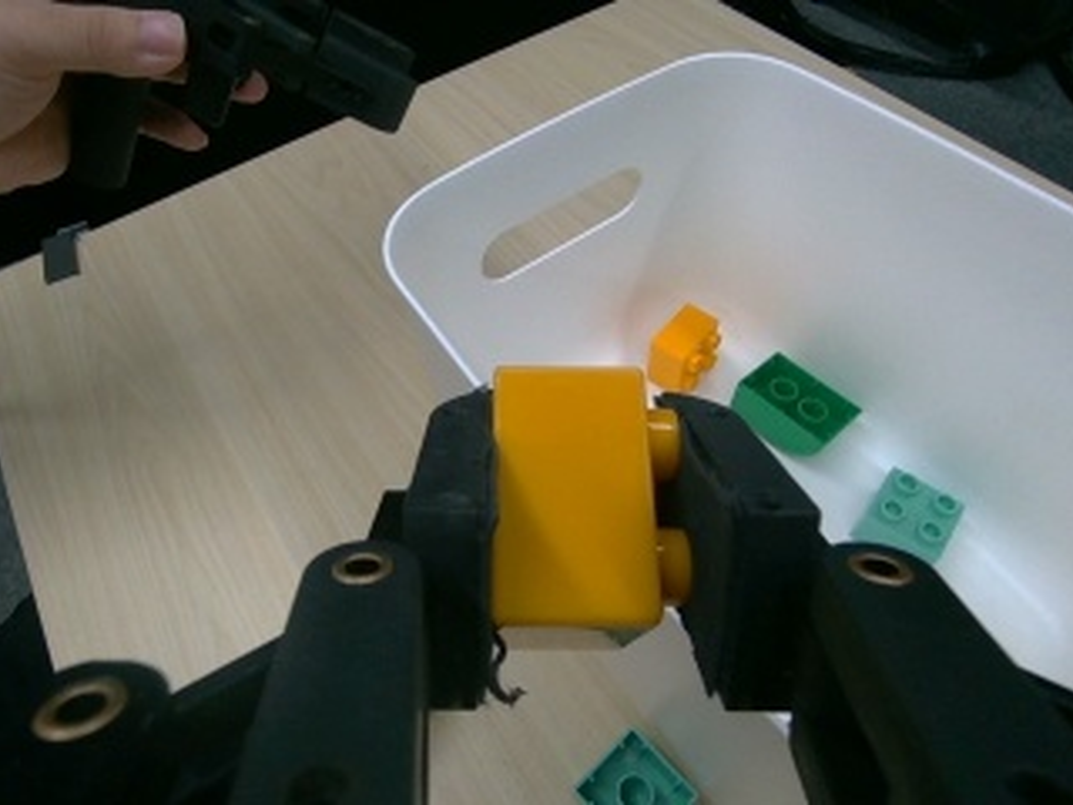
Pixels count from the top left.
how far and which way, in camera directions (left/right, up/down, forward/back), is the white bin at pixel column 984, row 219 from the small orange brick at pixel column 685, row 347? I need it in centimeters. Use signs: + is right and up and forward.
[8.0, 3.6, -9.8]
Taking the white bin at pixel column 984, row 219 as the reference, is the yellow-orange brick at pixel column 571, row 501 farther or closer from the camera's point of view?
closer
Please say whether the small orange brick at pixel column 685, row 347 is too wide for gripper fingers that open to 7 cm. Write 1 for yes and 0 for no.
0
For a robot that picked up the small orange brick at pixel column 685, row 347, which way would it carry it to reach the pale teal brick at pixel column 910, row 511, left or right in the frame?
right
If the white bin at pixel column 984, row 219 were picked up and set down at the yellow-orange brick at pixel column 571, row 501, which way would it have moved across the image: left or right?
left
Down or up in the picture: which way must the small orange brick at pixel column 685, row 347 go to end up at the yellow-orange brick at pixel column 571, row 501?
down
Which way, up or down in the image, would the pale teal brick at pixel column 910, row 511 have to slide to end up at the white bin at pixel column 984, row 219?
up
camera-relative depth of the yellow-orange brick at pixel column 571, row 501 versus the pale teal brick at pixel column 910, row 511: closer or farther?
closer
